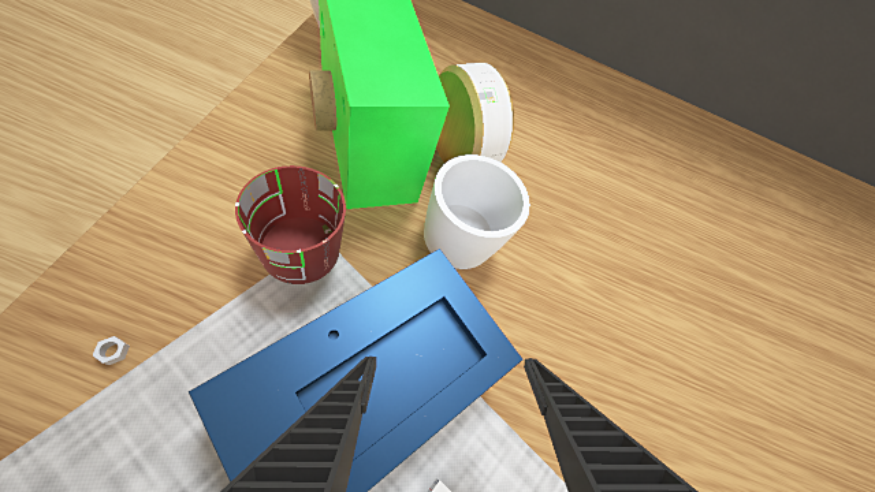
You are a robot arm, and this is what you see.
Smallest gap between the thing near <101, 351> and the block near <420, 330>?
about 6.1 centimetres
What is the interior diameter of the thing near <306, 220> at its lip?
about 5.8 centimetres
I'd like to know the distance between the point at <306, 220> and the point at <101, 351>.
about 13.8 centimetres
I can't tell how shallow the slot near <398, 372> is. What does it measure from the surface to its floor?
about 0.8 centimetres
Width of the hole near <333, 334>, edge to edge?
about 0.5 centimetres
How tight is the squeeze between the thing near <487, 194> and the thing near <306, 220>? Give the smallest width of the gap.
about 5.8 centimetres
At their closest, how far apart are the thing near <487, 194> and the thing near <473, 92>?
about 1.0 centimetres
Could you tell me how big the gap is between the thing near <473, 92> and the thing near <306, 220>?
about 10.7 centimetres
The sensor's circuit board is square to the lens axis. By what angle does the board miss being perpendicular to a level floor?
about 59°
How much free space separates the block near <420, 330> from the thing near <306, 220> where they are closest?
about 3.6 centimetres
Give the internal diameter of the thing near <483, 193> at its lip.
about 5.9 centimetres
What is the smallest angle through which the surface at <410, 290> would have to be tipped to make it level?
about 0°
